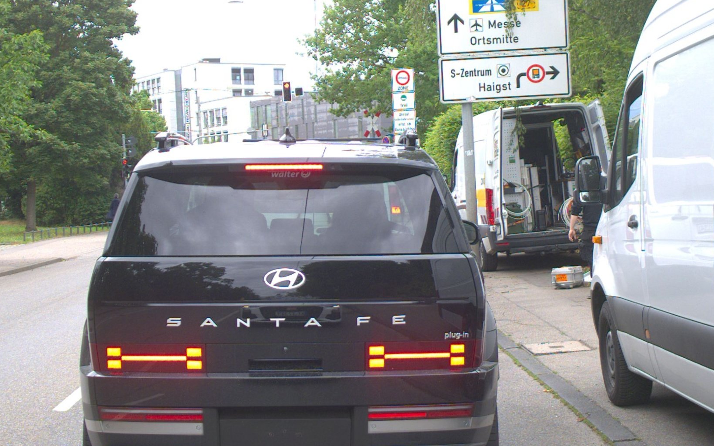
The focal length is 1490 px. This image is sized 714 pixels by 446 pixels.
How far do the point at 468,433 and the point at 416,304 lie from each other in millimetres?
589

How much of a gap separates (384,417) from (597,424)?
3.65 metres

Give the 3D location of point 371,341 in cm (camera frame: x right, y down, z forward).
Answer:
(6, 47, 604)

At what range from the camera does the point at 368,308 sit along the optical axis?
19.7 feet

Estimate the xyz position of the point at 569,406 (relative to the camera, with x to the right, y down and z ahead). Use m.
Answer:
(1.46, 1.25, 10.28)

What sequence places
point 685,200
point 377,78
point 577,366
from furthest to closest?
point 377,78, point 577,366, point 685,200

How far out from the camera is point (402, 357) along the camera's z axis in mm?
5994

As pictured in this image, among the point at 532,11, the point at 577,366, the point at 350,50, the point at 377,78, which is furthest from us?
the point at 377,78

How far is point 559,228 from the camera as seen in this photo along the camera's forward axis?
81.1 feet

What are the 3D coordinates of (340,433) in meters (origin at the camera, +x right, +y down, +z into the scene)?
(-0.07, 0.84, 6.01)

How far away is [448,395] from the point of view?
6038 mm

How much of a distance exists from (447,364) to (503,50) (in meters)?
17.2

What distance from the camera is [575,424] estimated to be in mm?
9573

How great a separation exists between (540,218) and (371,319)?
57.8ft

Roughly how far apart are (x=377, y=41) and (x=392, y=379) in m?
58.7

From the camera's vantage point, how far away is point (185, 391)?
19.7 ft

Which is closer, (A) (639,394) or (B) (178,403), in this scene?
(B) (178,403)

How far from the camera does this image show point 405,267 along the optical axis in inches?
237

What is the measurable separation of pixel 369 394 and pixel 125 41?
55.9 metres

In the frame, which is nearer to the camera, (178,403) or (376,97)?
(178,403)

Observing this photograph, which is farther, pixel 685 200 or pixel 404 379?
pixel 685 200

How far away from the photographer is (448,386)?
611 cm

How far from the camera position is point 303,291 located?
596 cm
